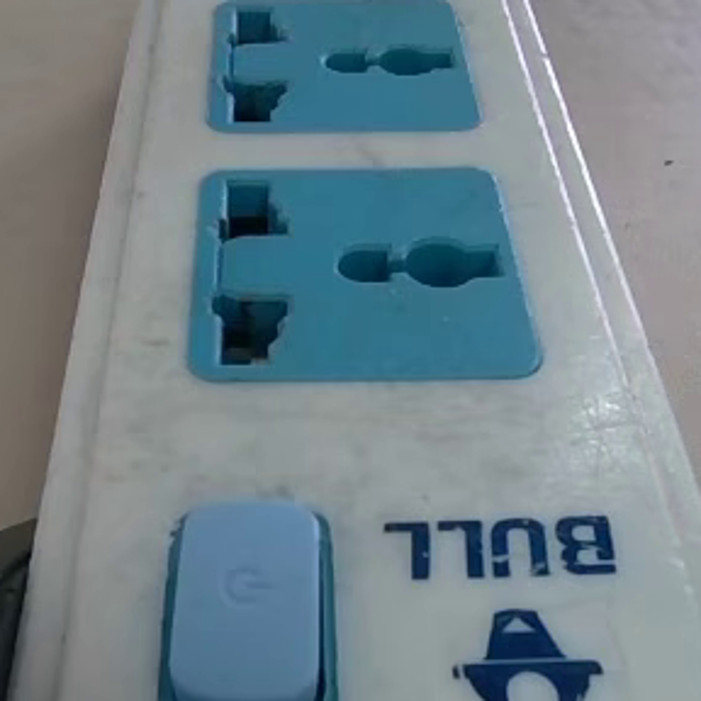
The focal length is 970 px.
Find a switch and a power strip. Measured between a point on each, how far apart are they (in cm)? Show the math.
Switch: pixel (247, 570), depth ≈ 7.1 cm
Power strip: pixel (388, 690), depth ≈ 6.8 cm
Offset in the image plane ≈ 1.3 cm
Depth offset = 7.1 − 6.8 = 0.3 cm
Straight-line distance = √(offset in the image plane² + depth offset²) = √(1.3² + 0.3²) = 1.3 cm
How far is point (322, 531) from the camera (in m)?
0.075
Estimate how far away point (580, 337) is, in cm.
8.9
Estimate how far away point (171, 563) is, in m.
0.073
